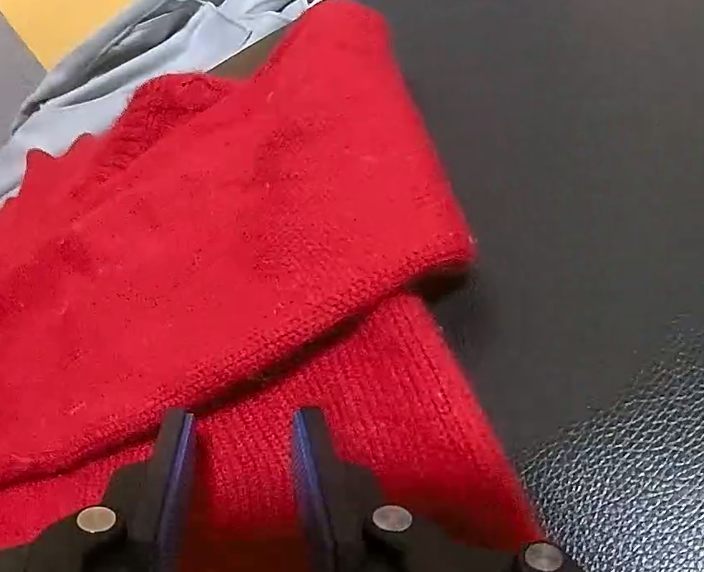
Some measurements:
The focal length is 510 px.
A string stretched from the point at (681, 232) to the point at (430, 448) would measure eighty-nine millimetres.
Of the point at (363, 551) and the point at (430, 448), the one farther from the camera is the point at (430, 448).
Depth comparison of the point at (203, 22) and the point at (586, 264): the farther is the point at (203, 22).
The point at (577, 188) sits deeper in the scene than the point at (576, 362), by thirty-two millimetres.
